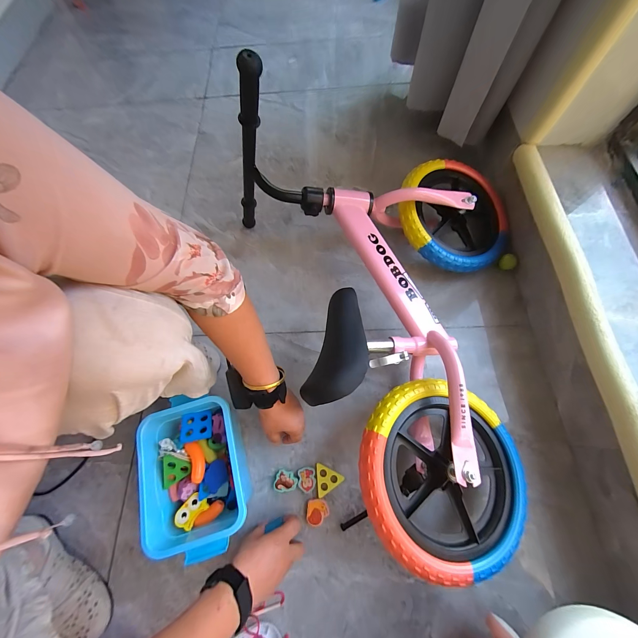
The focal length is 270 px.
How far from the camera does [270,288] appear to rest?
0.62 m

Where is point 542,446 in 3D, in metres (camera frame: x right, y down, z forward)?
(0.395, 0.225, 0.483)

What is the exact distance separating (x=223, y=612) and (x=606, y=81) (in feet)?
3.22

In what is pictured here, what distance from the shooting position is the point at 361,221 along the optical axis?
52.2 centimetres

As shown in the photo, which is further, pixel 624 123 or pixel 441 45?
pixel 441 45

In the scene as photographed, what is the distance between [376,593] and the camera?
0.42 metres

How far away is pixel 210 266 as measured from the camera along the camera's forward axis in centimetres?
28.0

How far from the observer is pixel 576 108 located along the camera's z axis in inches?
20.57

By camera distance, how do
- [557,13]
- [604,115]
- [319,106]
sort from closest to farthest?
[557,13] → [604,115] → [319,106]

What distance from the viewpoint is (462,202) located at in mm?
554

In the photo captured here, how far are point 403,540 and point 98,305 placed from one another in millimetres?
421

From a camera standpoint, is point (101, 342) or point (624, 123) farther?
point (624, 123)

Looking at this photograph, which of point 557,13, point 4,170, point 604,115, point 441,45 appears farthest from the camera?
point 441,45

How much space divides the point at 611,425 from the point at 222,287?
57.7cm

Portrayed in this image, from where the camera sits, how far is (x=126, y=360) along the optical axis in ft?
0.70

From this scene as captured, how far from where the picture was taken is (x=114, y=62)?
37.71 inches

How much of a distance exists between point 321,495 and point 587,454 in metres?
0.45

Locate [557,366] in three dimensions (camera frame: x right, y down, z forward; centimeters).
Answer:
(43.9, 8.7, 50.4)

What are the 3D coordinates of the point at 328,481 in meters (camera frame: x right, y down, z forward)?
(0.017, 0.282, 0.477)

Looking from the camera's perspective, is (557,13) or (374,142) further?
(374,142)

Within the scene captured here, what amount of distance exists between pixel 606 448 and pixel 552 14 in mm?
736

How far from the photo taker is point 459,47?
2.124ft

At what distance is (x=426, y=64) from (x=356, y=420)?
0.91m
